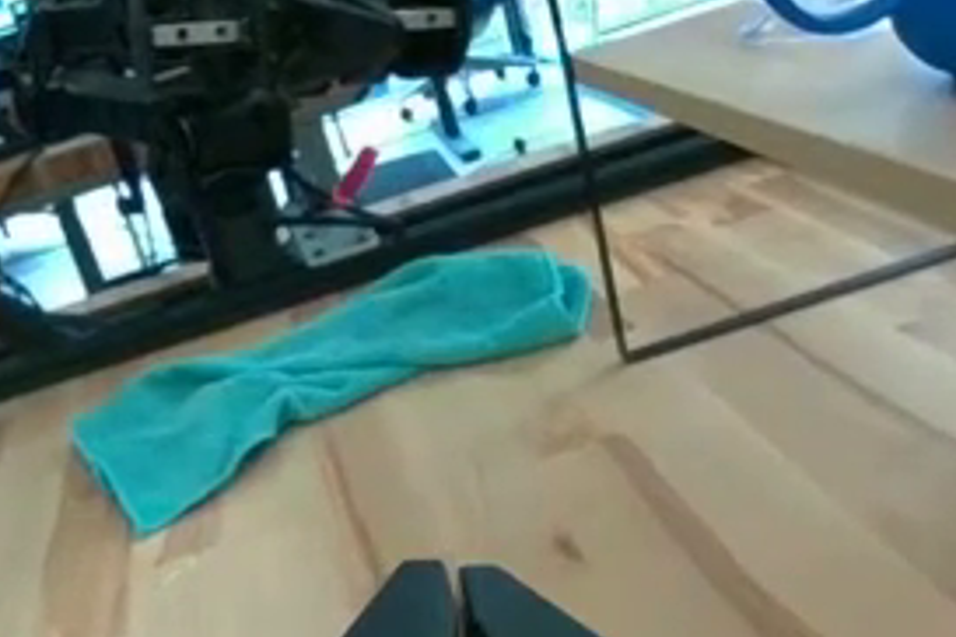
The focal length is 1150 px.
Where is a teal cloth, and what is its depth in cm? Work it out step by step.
Position in the image: (463, 309)
Endpoints: (98, 476), (559, 263)
Size in the image = √((559 - 98)² + (476 - 263)²) = 508 px
True size ≈ 26.3 cm
Distance from the camera = focal length · true size / size in the image = 1150 · 26.3 / 508 = 59.5 cm
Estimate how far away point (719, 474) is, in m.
0.44
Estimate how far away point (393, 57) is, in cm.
56.1
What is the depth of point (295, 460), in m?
0.55
